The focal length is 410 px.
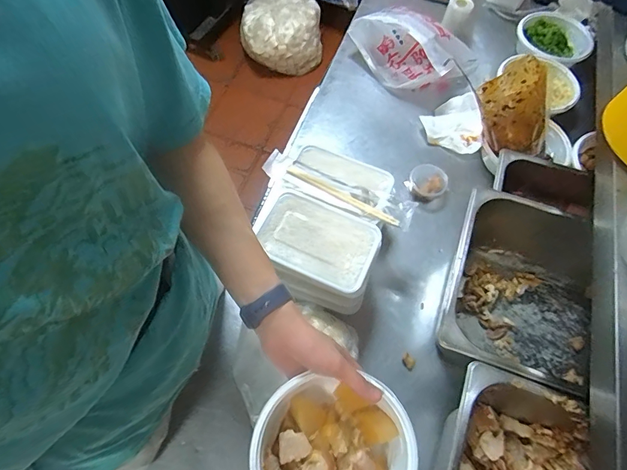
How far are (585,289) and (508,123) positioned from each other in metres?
0.311

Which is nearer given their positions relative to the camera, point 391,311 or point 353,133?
point 391,311

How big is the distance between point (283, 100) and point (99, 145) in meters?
1.810

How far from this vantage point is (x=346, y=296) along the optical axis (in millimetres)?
568

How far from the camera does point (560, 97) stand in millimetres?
887

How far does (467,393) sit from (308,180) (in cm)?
37.4

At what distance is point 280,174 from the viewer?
0.647 m

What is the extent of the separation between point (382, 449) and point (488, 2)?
1.163m

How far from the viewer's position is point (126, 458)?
0.470 m

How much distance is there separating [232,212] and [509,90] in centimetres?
62.7

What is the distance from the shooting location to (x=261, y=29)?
189.7 cm

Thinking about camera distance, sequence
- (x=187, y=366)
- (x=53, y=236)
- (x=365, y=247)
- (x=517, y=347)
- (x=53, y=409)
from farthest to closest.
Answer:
(x=517, y=347)
(x=365, y=247)
(x=187, y=366)
(x=53, y=409)
(x=53, y=236)

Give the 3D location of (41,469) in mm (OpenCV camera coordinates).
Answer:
(-247, 213, 369)

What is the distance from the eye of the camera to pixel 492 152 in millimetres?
767

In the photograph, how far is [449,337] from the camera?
0.518 meters

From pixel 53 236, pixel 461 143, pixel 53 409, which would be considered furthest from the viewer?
pixel 461 143

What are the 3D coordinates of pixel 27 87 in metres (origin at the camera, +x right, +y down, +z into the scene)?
(-0.140, -0.073, 0.201)

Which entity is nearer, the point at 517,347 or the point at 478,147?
the point at 517,347

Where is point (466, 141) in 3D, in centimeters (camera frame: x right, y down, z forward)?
(32.2, -19.8, 85.7)

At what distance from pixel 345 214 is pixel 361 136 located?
0.304 meters

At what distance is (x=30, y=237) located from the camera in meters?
0.237

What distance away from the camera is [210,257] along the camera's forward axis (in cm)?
44.6

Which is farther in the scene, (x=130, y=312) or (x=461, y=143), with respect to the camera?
(x=461, y=143)
